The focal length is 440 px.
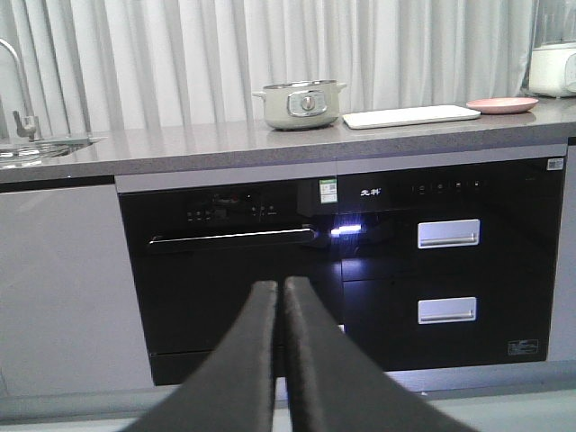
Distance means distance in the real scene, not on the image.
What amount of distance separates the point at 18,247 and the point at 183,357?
22.11 inches

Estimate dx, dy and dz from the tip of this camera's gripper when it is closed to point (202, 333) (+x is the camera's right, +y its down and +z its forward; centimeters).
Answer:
(-22.5, 37.5, 119.4)

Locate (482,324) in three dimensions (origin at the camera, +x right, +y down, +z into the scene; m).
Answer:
(0.593, 0.374, 1.301)

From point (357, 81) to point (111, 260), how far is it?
1080 millimetres

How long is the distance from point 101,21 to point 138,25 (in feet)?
0.452

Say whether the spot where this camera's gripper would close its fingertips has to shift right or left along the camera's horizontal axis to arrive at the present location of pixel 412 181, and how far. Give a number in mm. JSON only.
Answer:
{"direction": "right", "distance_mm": 354}

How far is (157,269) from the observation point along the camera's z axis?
125.3 cm

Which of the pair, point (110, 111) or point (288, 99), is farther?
point (110, 111)

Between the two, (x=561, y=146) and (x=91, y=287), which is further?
(x=91, y=287)

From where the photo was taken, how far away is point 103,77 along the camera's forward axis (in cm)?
176.2

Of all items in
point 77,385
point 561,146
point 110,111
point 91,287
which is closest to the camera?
point 561,146

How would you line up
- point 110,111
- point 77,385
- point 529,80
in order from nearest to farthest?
1. point 77,385
2. point 529,80
3. point 110,111

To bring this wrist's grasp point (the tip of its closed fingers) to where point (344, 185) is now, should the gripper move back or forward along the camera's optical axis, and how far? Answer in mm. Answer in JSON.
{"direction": "forward", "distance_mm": 1062}

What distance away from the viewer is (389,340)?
52.06 inches

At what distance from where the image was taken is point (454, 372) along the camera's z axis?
53.27 inches

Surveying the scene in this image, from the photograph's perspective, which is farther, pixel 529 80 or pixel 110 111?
pixel 110 111

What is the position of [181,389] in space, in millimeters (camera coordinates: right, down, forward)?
(-15, 30, 69)

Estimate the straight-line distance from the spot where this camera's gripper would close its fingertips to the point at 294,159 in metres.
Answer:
1.041

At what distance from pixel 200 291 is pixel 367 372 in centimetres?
124.5

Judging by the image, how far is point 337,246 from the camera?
4.041 feet

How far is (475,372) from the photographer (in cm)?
135.2

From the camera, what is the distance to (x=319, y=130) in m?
1.345

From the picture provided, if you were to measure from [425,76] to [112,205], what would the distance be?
3.977 feet

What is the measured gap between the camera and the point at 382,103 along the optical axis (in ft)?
5.675

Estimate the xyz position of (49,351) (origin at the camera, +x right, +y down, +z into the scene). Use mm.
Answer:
(-686, 466, 1340)

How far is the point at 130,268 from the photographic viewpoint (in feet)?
4.116

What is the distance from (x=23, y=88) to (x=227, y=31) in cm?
82.4
